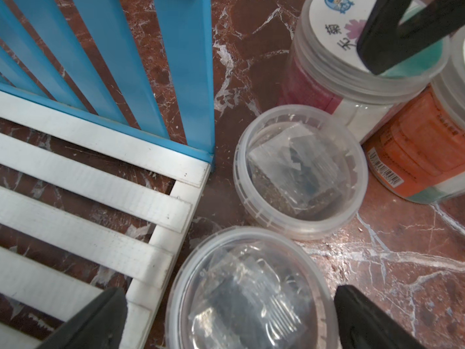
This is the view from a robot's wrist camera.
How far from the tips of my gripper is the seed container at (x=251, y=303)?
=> 1.0 centimeters
